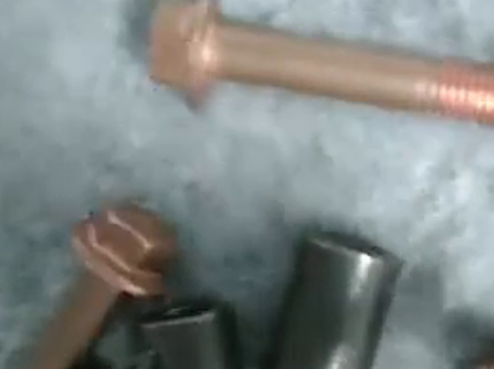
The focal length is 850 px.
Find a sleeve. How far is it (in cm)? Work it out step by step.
Location: (332, 341)
Endpoints: (275, 325), (373, 354)
Apparent size = √((373 - 275)² + (354 - 325)²) = 102 px
Physical size ≈ 1.7 cm
Distance = focal length × physical size / apparent size = 850 × 1.7 / 102 = 14.2 cm
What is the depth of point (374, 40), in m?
0.146
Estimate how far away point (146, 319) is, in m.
0.149
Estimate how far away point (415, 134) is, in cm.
14.6
